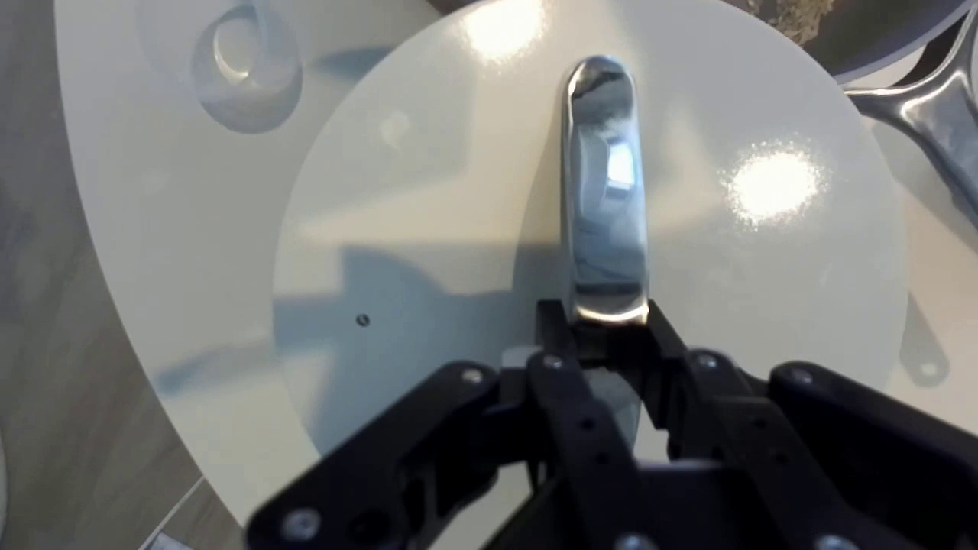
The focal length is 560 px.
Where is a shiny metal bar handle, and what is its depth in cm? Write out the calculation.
Position in the image: (606, 230)
Opposite edges: (597, 56), (609, 324)
Size in the image = √((609 - 597)² + (324 - 56)²) = 268 px
True size ≈ 7.8 cm
Depth = focal length × true size / size in the image = 560 × 7.8 / 268 = 16.3 cm
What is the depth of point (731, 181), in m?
0.177
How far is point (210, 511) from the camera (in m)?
1.305
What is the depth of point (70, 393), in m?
1.267
